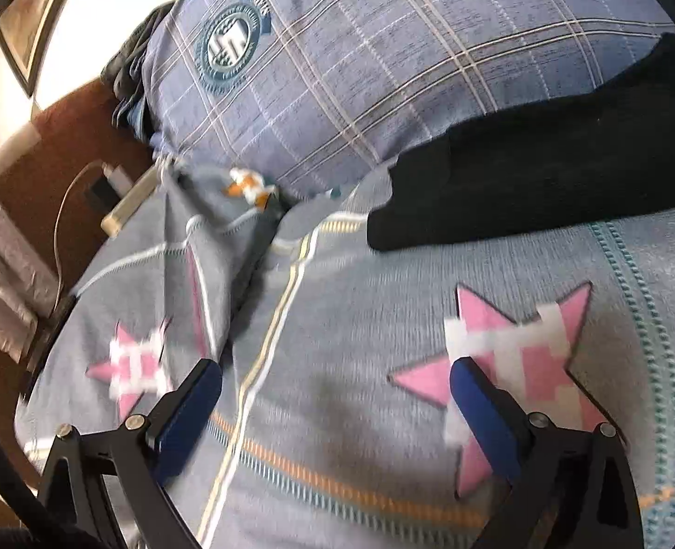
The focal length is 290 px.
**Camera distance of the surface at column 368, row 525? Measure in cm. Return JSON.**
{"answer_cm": 7.6}

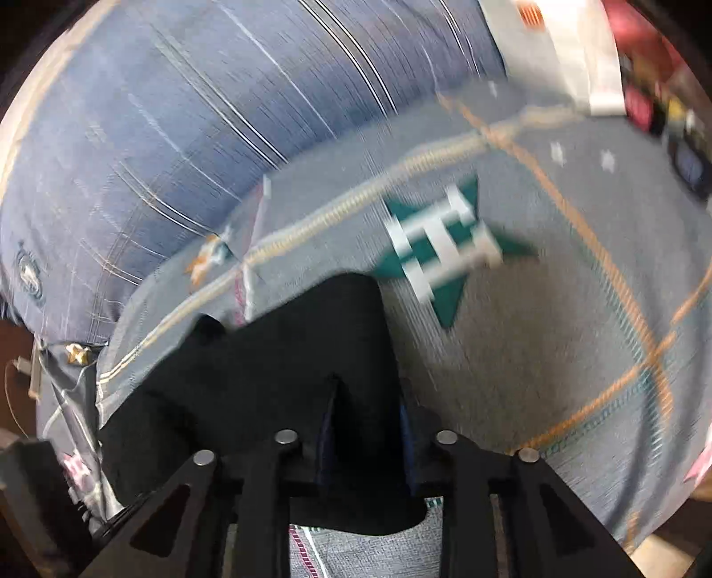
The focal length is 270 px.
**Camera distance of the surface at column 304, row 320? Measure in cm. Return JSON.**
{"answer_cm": 16.3}

